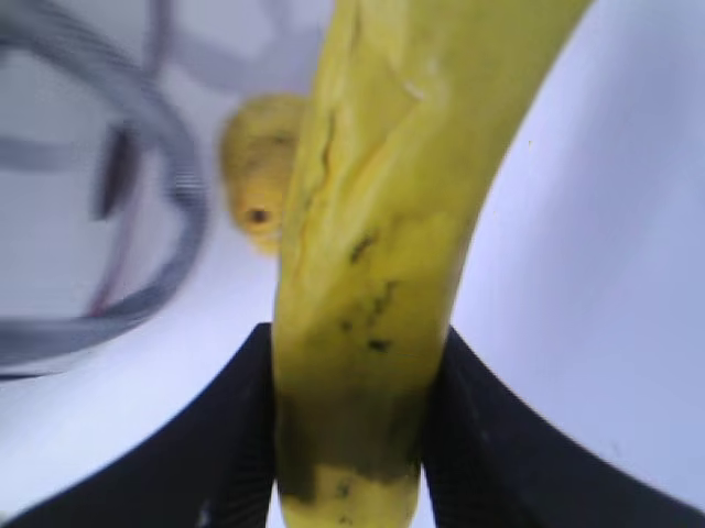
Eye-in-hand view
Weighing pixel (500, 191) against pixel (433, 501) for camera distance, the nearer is pixel (433, 501).
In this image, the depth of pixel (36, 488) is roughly three hundred thirty-four millimetres.
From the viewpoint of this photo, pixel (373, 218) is seventy-six millimetres away.
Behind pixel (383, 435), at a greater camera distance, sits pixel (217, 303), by one hundred ninety-seven millimetres.
